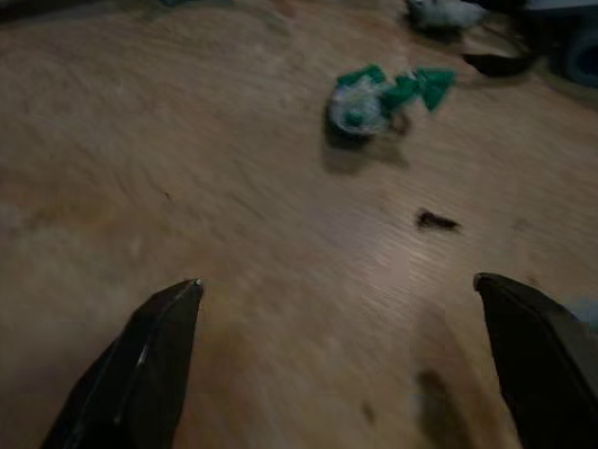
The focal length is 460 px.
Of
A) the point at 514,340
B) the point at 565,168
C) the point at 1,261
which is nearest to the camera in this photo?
the point at 514,340

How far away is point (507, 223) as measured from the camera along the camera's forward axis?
0.155 m

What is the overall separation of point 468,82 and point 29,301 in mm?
192

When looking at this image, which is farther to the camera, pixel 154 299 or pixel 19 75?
pixel 19 75

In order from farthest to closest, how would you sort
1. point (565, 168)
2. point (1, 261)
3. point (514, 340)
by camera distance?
point (565, 168) → point (1, 261) → point (514, 340)

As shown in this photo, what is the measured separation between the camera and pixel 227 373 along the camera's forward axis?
0.371ft

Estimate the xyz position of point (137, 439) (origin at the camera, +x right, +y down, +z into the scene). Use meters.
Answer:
(-0.025, 0.033, 0.069)

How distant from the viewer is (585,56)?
214 millimetres

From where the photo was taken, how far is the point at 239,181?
0.152 m

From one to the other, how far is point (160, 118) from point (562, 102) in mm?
176

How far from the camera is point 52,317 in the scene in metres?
0.117

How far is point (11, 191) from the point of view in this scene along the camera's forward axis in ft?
0.453

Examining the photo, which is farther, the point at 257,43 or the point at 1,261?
the point at 257,43

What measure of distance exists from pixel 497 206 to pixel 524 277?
29mm

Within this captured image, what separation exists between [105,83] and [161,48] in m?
0.032

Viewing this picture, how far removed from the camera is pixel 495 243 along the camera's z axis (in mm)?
149

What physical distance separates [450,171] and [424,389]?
85 mm

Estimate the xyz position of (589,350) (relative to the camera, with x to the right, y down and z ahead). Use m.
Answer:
(0.047, 0.021, 0.074)

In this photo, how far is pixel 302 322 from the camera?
0.124 metres

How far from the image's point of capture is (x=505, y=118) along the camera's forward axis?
0.194m

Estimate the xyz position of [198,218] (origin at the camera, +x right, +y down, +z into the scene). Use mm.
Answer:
(-31, -2, 141)

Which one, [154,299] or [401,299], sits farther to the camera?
[401,299]

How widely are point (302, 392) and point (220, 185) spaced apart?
0.072m
